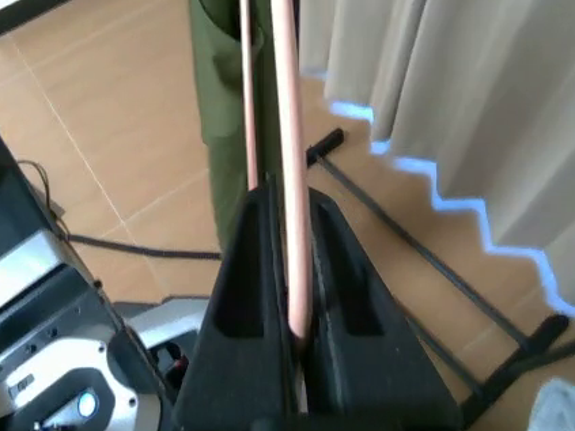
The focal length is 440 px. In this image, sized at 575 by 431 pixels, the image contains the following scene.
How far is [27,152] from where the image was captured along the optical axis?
138.6 cm

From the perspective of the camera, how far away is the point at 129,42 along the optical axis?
1.552 metres

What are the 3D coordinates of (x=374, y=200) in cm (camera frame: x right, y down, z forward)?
(23.2, -4.0, 121.0)

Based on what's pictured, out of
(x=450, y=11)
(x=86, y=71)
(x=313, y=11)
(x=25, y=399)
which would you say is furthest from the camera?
(x=86, y=71)

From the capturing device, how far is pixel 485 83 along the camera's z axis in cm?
88.8

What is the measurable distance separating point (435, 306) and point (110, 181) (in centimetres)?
96.9

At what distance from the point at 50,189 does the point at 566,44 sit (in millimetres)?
1317

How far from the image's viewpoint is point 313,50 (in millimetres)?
1247

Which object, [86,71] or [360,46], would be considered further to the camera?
[86,71]

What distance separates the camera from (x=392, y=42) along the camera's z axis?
100.2 centimetres

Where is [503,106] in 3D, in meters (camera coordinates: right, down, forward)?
(0.403, -0.203, 0.858)

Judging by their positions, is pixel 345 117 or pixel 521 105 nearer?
pixel 521 105

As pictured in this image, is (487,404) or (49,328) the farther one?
(487,404)

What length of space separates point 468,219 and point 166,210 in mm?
809

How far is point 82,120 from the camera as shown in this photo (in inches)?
56.07

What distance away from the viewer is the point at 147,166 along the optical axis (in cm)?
131.7

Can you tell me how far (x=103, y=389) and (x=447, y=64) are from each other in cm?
83.6

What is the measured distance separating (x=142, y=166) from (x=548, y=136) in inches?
40.82

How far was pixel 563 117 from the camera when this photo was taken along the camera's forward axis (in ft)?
2.737

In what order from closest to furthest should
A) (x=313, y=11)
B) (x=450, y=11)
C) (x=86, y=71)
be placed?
(x=450, y=11), (x=313, y=11), (x=86, y=71)

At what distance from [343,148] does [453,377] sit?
0.652m

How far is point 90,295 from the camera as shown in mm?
453

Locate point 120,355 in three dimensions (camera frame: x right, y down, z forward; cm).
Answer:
(-15.9, 13.3, 41.0)
